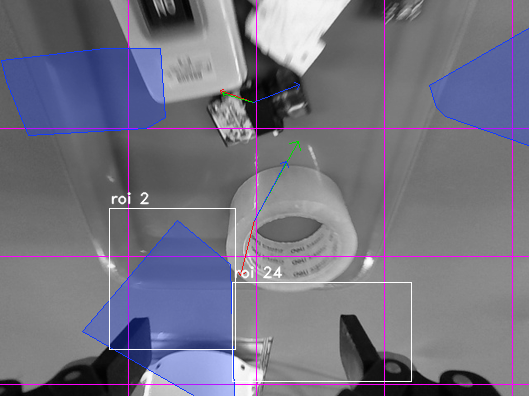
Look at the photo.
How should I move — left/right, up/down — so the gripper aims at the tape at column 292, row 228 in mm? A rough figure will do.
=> 35mm right, 20mm up
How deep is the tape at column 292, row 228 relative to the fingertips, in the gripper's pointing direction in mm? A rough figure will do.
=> 162mm
